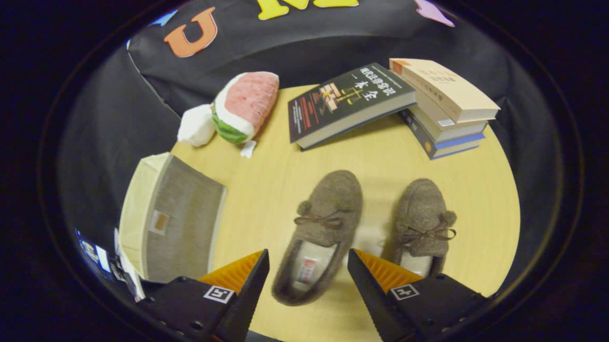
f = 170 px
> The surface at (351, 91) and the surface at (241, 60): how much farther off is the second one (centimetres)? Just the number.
21.7
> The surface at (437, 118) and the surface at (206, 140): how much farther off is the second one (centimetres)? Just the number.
25.1
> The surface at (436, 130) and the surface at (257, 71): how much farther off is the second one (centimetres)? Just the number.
34.8
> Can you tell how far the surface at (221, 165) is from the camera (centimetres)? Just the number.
40.1
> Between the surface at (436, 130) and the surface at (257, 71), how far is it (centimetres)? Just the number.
68.1
